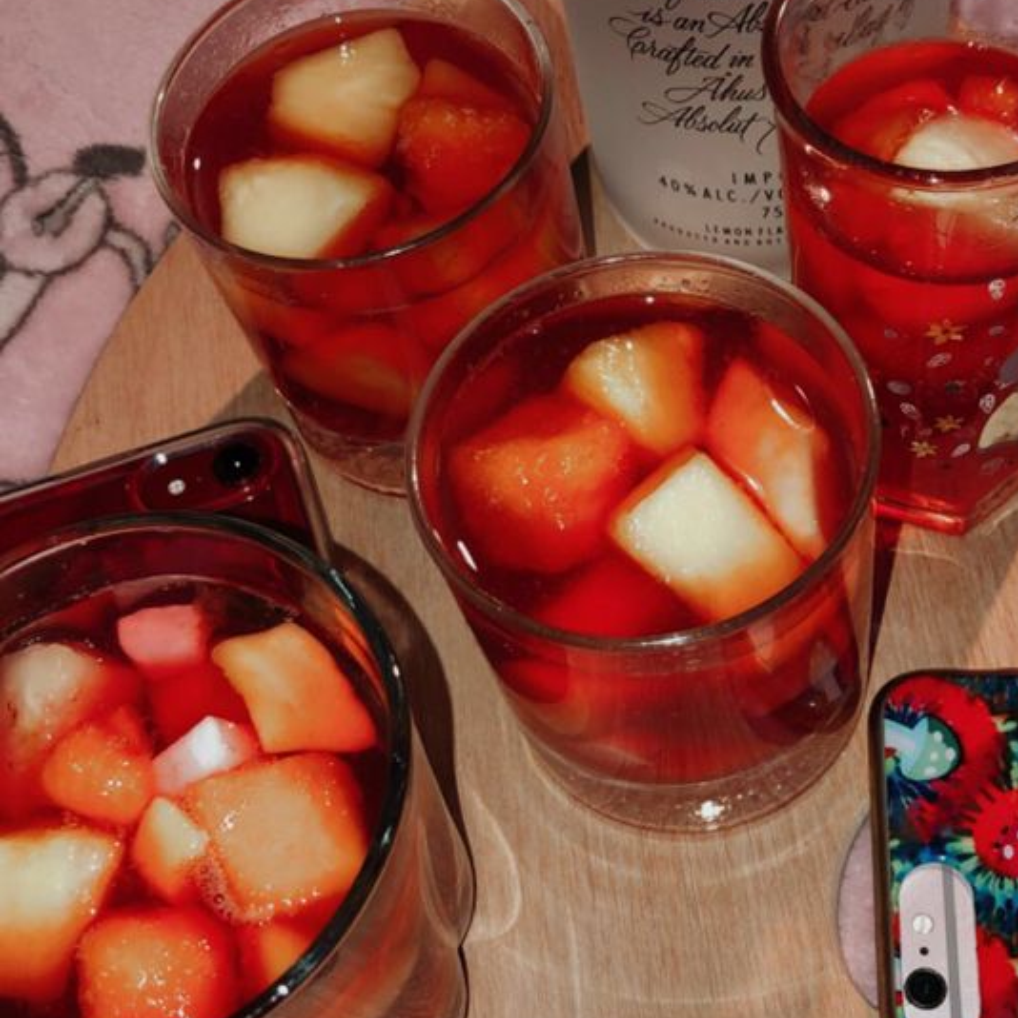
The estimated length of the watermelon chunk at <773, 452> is 3.7 centimeters.
